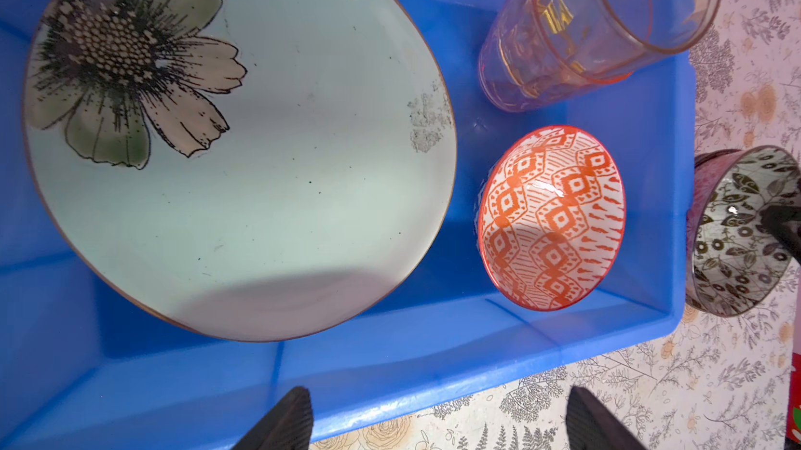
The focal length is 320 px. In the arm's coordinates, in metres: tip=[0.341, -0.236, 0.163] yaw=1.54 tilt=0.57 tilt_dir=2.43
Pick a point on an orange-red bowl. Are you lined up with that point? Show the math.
Orange-red bowl: at (549, 217)
Spot straight below the gripper: (370, 305)
Offset right in the picture ≈ 0.153 m
Offset up in the picture ≈ 0.048 m
Picture right, in the arm's axes = (cos(yaw), sin(yaw)) = (cos(1.54), sin(1.54)) = (0.031, 1.000)
Picture up, in the arm's axes = (-sin(yaw), cos(yaw)) = (-1.000, 0.031)
Move = offset right × picture right + offset up × picture up = 0.153 × (0.031, 1.000) + 0.048 × (-1.000, 0.031) = (-0.043, 0.154) m
New position = tip + move = (0.341, -0.236) + (-0.043, 0.154) = (0.298, -0.082) m
Distance to move = √((-0.043)² + 0.154²) = 0.160 m
Lined up (within 0.02 m)? 0.160 ≥ 0.02, so no
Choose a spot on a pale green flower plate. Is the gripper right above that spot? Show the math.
Pale green flower plate: at (242, 131)
Spot straight below the gripper: (370, 305)
Offset right in the picture ≈ -0.066 m
Offset up in the picture ≈ 0.094 m
Picture right, in the arm's axes = (cos(yaw), sin(yaw)) = (cos(1.54), sin(1.54)) = (0.031, 1.000)
Picture up, in the arm's axes = (-sin(yaw), cos(yaw)) = (-1.000, 0.031)
Move = offset right × picture right + offset up × picture up = -0.066 × (0.031, 1.000) + 0.094 × (-1.000, 0.031) = (-0.096, -0.063) m
New position = tip + move = (0.341, -0.236) + (-0.096, -0.063) = (0.245, -0.299) m
Distance to move = √((-0.096)² + (-0.063)²) = 0.115 m
Lined up (within 0.02 m)? 0.115 ≥ 0.02, so no
